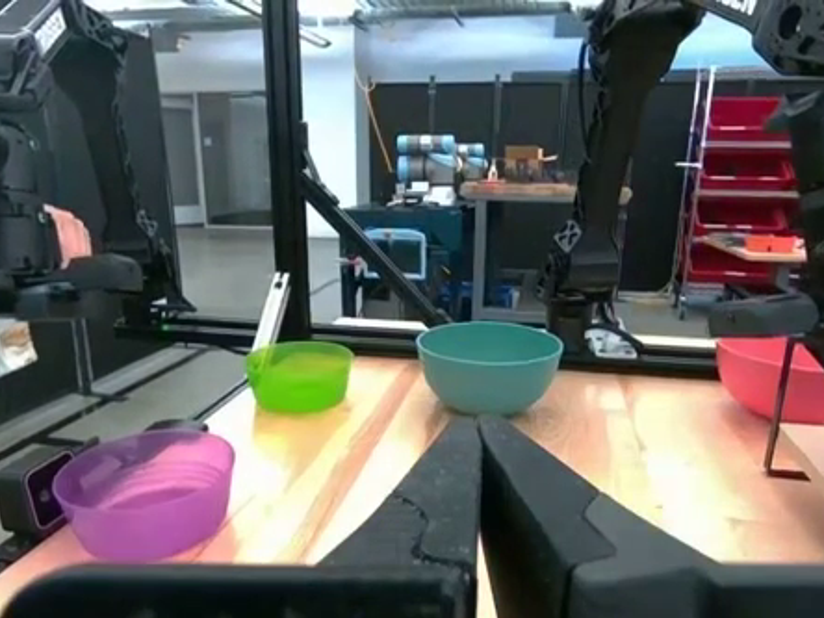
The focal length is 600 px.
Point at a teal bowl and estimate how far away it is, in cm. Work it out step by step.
Location: (503, 379)
Endpoints: (424, 368), (557, 368)
Apparent size = 557 − 424 = 133 px
Actual size ≈ 13.0 cm
Distance from the camera = focal length × actual size / apparent size = 600 × 13.0 / 133 = 58.6 cm
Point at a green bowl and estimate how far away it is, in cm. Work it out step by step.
Location: (296, 372)
Endpoints: (247, 377), (347, 377)
Apparent size = 347 − 247 = 100 px
Actual size ≈ 10.5 cm
Distance from the camera = focal length × actual size / apparent size = 600 × 10.5 / 100 = 63.0 cm
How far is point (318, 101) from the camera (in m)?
4.54
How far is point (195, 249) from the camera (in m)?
4.22
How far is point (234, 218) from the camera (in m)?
4.43
